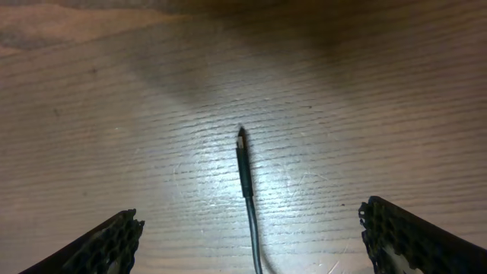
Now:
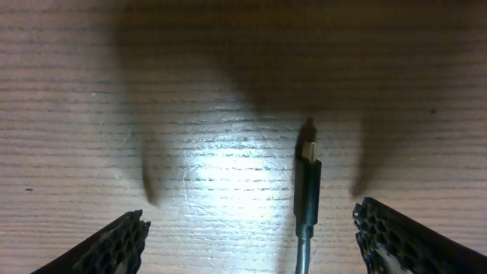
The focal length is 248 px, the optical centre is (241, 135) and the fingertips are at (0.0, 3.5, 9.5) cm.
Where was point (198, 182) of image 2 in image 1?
[191, 173]
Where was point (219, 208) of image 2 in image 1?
[213, 195]
